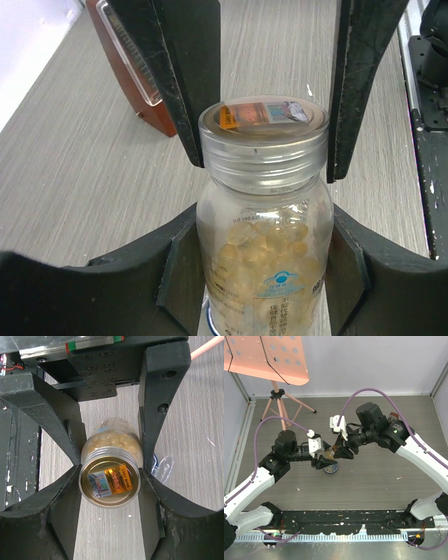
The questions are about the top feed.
Prompt: What's the approach-axis offset to the brown metronome at [130, 77] from the fingertips?
Response: Roughly 28.1 centimetres

Prompt: Give the lateral move that would center the gripper on the brown metronome at [130, 77].
Response: 18.7 centimetres left

